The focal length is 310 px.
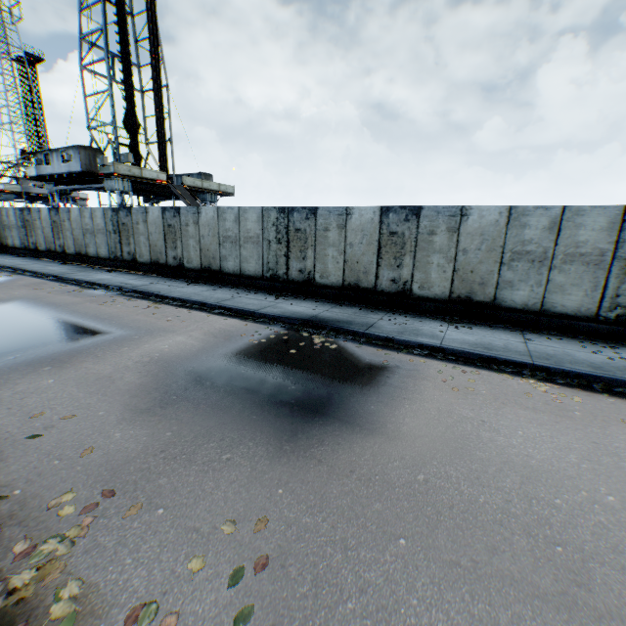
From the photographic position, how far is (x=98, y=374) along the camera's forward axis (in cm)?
595

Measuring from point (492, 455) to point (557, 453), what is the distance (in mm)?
913

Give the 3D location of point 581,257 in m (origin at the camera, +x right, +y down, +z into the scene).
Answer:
(7.08, -1.46, 8.25)

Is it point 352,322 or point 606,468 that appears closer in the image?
point 606,468

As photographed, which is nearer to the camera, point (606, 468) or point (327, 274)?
point (606, 468)

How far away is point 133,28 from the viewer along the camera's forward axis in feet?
98.4

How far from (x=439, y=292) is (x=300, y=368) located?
19.4 ft

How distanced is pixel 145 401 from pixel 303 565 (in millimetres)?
3646

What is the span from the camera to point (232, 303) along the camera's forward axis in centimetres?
1096

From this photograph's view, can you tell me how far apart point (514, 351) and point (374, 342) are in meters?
3.22

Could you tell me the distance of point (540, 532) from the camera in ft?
10.0

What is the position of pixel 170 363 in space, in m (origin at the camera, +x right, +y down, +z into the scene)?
(-2.96, 1.05, 6.52)

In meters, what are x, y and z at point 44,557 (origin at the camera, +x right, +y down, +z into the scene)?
(-2.30, 2.09, 2.68)

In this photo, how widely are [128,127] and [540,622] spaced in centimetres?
3629

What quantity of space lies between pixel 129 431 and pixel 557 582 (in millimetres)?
4922

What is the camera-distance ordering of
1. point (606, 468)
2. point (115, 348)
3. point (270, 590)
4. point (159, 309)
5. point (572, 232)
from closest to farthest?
point (270, 590) < point (606, 468) < point (115, 348) < point (572, 232) < point (159, 309)

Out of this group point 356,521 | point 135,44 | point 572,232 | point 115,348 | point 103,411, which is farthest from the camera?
point 135,44

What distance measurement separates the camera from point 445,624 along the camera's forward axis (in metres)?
2.31

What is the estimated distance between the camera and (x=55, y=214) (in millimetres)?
20125

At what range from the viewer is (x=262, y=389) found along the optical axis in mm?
5582

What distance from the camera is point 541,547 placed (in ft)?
9.56

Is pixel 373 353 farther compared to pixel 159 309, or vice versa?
pixel 159 309

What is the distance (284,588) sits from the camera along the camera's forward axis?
251 cm
